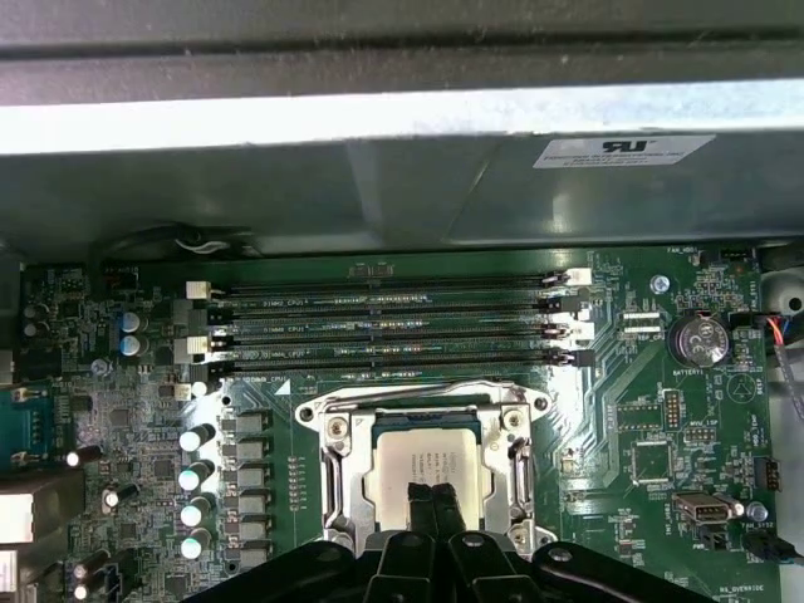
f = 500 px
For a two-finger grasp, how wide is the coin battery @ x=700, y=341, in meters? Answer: about 0.024 m
